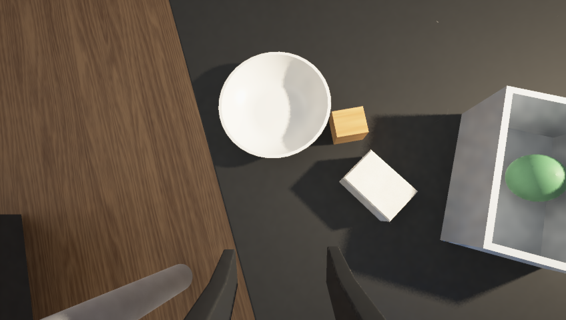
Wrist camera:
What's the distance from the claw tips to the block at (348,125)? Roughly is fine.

0.16 metres

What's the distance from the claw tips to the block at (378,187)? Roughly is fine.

0.14 metres

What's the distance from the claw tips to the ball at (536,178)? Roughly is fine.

0.24 metres

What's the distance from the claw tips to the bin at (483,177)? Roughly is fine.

0.19 metres

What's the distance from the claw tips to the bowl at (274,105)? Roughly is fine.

0.20 metres

